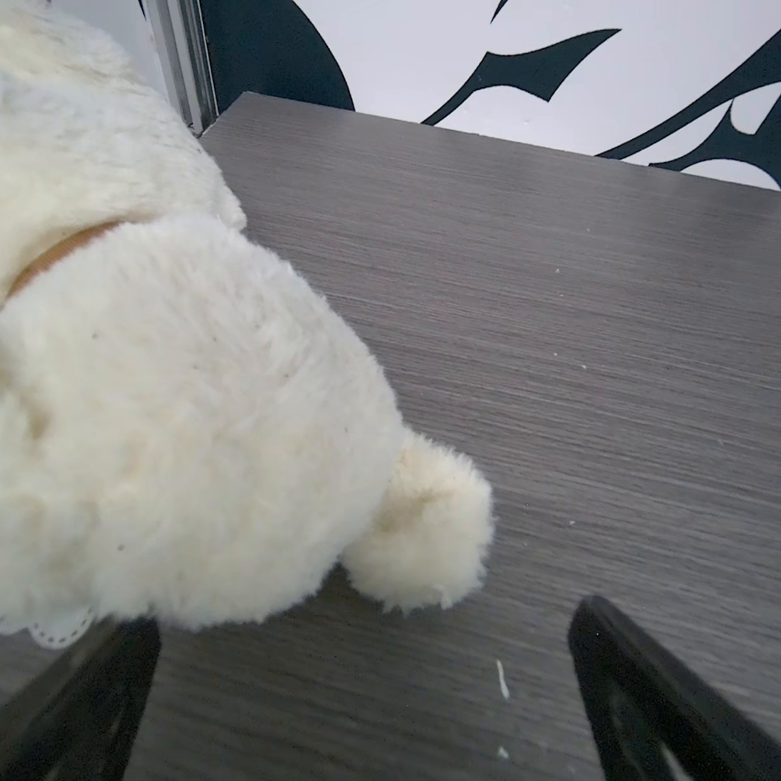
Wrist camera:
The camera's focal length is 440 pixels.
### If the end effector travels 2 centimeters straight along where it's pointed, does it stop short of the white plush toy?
nope

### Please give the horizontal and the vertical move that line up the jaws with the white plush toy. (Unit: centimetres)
left by 5.0 centimeters; up by 4.6 centimeters

